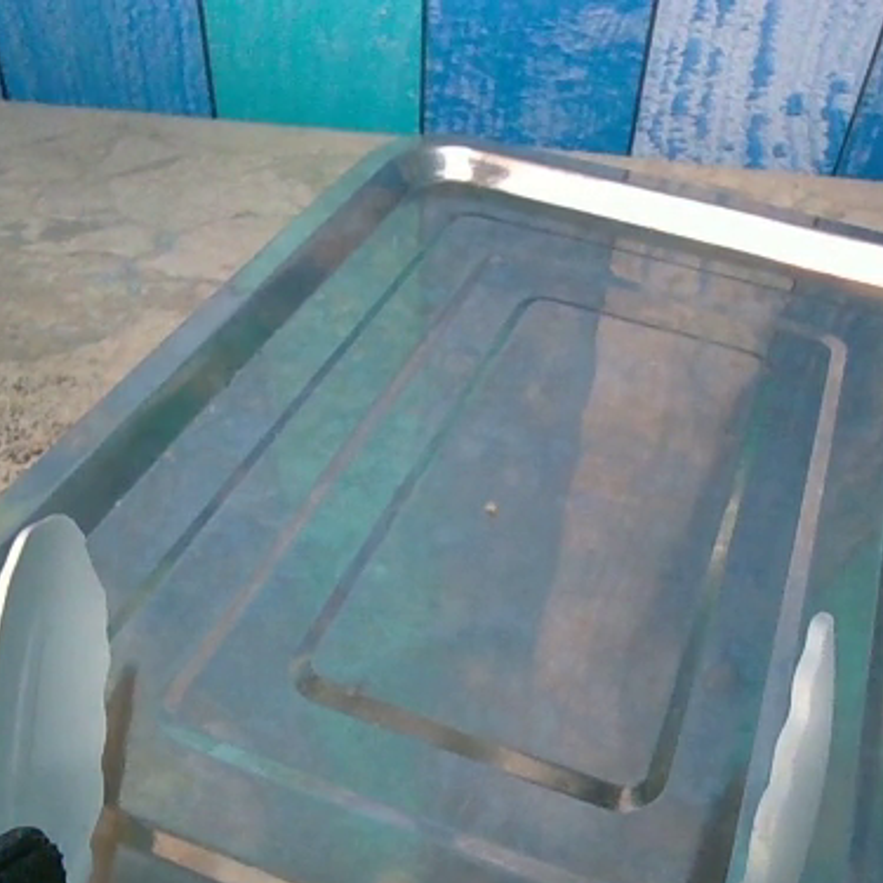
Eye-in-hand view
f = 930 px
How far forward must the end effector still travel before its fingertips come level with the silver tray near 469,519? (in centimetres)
15.8
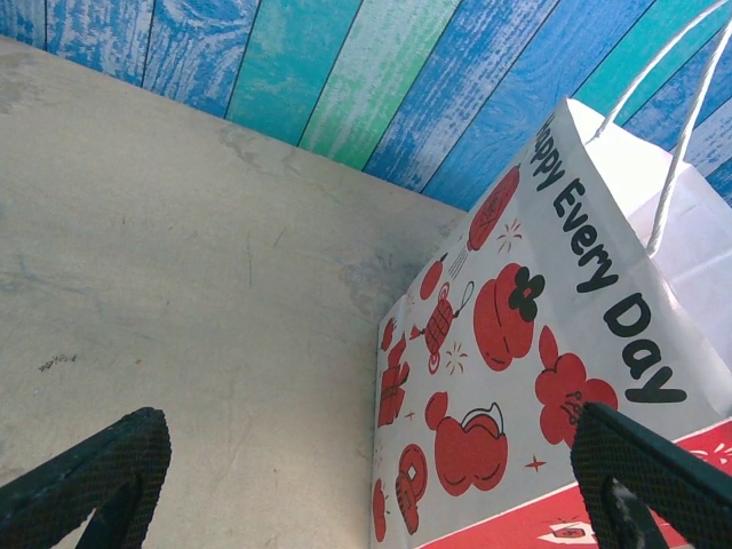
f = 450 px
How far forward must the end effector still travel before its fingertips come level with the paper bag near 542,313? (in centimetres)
11.0
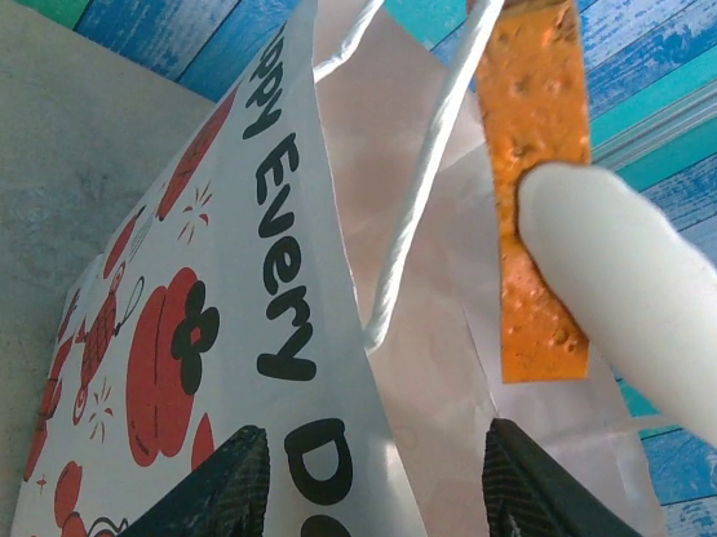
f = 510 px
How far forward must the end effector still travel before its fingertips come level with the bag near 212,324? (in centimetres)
4.4
